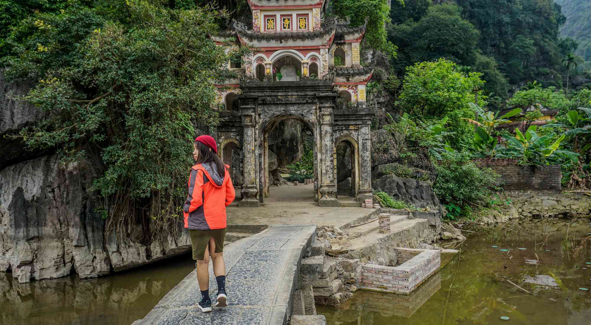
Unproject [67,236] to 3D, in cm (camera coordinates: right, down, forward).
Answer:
(-502, 162, 807)

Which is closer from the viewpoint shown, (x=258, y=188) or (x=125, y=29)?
(x=125, y=29)

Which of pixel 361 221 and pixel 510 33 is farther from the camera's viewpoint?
pixel 510 33

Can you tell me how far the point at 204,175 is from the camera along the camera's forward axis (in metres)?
3.55

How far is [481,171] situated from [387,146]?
485cm

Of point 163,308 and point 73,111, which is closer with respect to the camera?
point 163,308

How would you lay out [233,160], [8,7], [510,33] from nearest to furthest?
1. [8,7]
2. [233,160]
3. [510,33]

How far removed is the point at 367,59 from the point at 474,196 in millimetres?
10486

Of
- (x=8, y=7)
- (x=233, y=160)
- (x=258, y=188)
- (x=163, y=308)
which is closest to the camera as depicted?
(x=163, y=308)

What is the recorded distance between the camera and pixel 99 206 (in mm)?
8102

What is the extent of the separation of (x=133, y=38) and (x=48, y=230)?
4595 mm

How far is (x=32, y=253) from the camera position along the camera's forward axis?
313 inches

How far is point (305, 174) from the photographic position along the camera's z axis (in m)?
25.3

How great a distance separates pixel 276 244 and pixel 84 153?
4.30 meters

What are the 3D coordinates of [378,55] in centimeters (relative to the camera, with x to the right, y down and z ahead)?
(574, -733, 2519)

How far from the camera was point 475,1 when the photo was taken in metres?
38.7

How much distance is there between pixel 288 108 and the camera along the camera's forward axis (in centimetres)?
1279

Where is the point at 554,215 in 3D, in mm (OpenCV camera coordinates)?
(12292, 2538, 17391)

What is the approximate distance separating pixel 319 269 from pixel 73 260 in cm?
585

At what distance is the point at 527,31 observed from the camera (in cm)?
4006

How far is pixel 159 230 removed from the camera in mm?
8336

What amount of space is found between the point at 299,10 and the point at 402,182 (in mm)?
7745

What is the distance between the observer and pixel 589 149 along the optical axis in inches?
737
